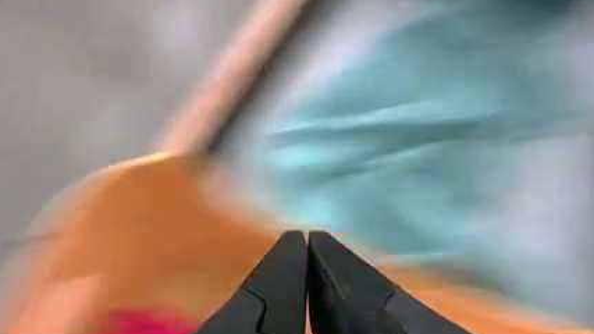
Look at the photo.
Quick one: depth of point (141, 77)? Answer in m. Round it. 1.29
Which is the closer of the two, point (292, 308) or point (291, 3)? point (292, 308)
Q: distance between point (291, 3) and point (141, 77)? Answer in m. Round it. 1.06
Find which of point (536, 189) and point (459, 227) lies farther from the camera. point (536, 189)
